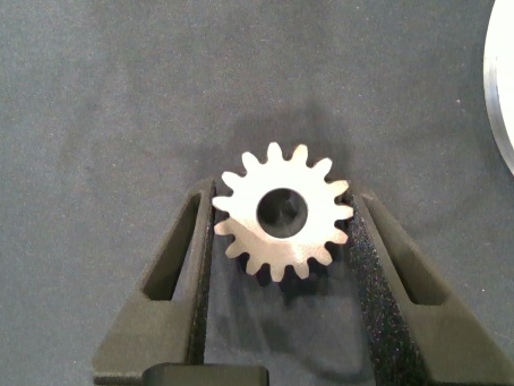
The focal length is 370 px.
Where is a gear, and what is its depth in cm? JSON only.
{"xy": [284, 211], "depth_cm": 13.0}
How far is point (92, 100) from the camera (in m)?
0.129
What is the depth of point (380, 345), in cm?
8.8
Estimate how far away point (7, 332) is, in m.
0.143
